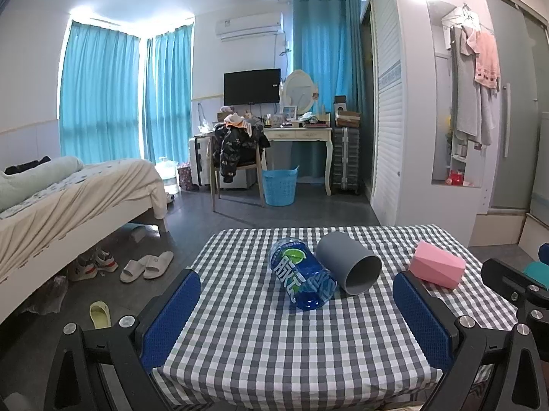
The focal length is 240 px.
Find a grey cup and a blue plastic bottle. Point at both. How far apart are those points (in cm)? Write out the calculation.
Grey cup: pixel (352, 264), depth: about 31.5 cm
Blue plastic bottle: pixel (309, 285), depth: about 29.0 cm
Offset in the image plane: about 6.4 cm
Depth offset = 31.5 - 29.0 = 2.5 cm
Total distance = sqrt(offset in the image plane^2 + depth offset^2) = sqrt(6.4^2 + 2.5^2) = 6.9 cm
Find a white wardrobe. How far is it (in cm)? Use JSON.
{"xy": [401, 33], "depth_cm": 95.5}
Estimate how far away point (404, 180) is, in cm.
121.7
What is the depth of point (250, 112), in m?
2.73
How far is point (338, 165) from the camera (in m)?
2.40
